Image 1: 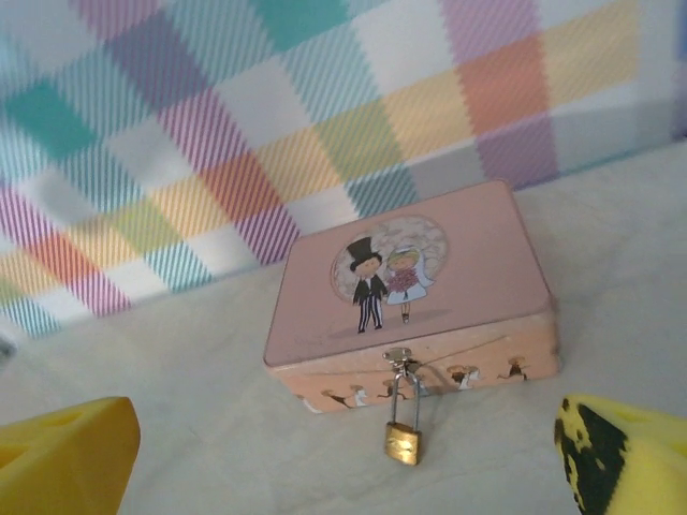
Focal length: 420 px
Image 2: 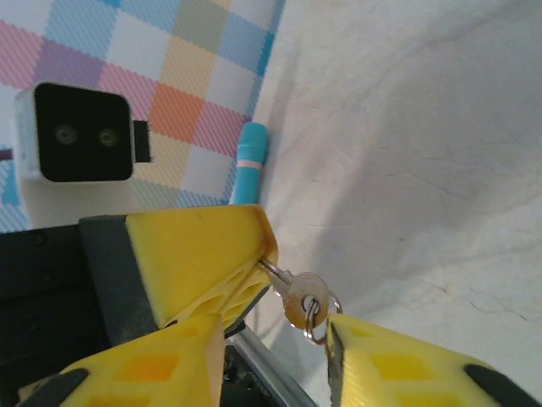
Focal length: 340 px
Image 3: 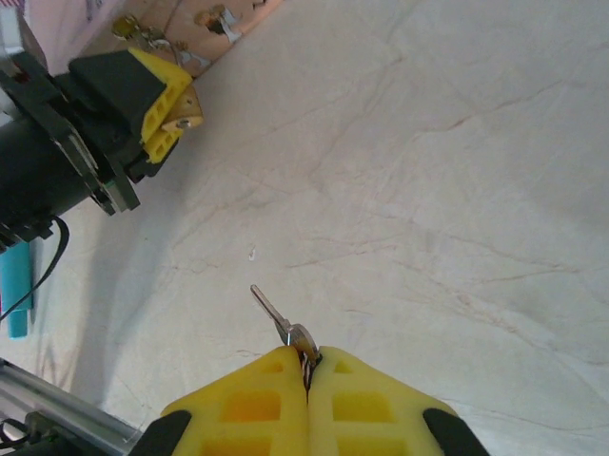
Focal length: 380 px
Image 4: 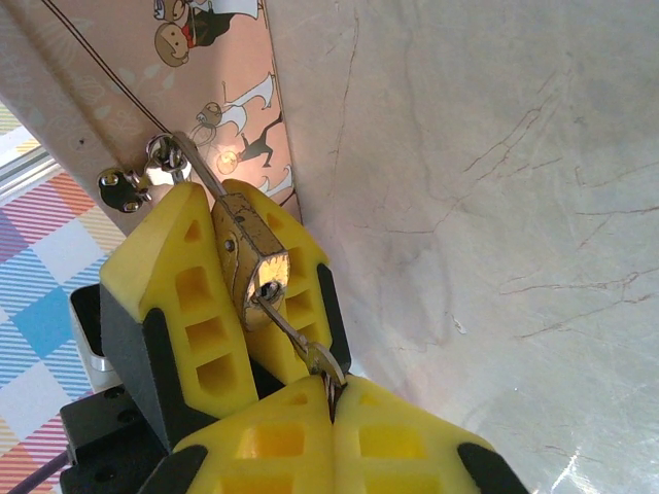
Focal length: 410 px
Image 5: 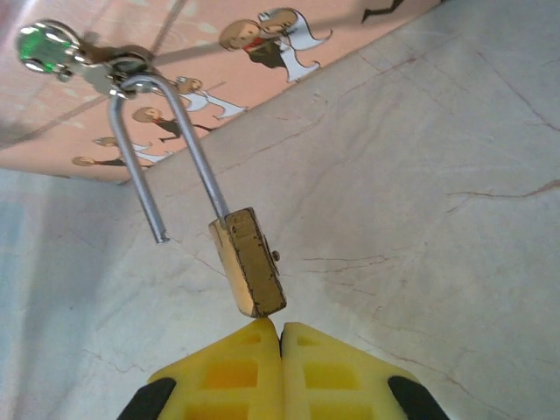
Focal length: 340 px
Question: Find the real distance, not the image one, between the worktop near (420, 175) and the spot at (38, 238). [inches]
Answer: Approximately 13 inches

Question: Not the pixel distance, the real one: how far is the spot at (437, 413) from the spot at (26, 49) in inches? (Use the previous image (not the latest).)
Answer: Approximately 12 inches

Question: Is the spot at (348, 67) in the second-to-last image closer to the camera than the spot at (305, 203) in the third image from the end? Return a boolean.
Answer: True

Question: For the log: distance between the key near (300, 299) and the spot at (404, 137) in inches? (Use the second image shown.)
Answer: Approximately 10 inches

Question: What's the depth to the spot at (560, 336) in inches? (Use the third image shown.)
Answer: Approximately 6 inches

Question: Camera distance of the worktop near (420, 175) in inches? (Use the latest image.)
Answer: Approximately 4 inches

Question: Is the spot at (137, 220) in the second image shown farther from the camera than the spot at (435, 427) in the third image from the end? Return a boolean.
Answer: True

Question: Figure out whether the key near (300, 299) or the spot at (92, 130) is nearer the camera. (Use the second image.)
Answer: The key near (300, 299)

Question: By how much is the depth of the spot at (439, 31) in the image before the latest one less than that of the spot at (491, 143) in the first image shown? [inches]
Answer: 17 inches

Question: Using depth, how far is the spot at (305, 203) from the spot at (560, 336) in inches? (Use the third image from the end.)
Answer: Approximately 6 inches

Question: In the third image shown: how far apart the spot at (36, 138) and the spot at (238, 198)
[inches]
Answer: Approximately 5 inches

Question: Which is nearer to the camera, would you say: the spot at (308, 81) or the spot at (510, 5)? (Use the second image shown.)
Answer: The spot at (510, 5)

